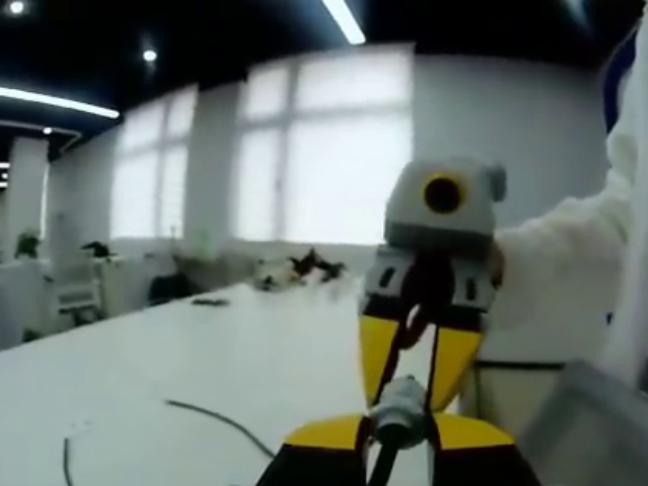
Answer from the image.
Between point (199, 197) and point (311, 185), the more distant from the lens is point (199, 197).
Of the pair point (521, 74) and point (254, 103), the one farther out is point (254, 103).
In terms of distance to the camera, between point (370, 309) and point (336, 134) the larger belongs to point (336, 134).
Point (199, 197) and point (311, 185) sit about 1.18 m from each other.
The distance from the camera to point (387, 46) is 2.33 m.
The distance of point (254, 103) from point (521, 74) is about 2.26 m.
